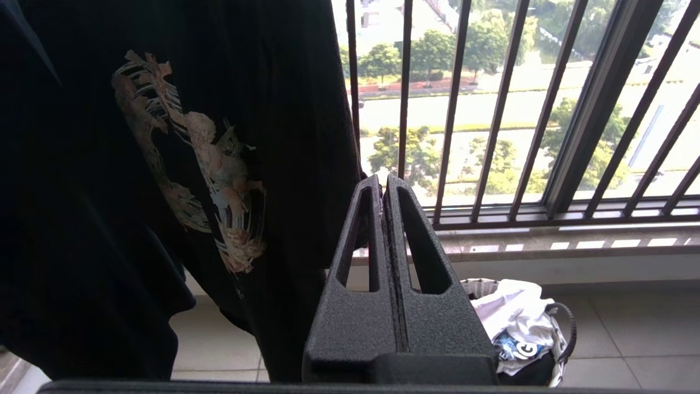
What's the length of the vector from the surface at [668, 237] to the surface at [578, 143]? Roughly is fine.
51 cm
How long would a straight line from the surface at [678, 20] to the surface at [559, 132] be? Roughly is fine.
34 cm
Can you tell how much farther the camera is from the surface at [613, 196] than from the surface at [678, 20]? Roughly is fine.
38 cm
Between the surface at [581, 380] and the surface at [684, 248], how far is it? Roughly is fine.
54 cm
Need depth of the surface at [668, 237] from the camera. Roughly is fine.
116 cm
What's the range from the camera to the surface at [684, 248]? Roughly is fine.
114 cm
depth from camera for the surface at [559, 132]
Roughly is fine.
103 cm
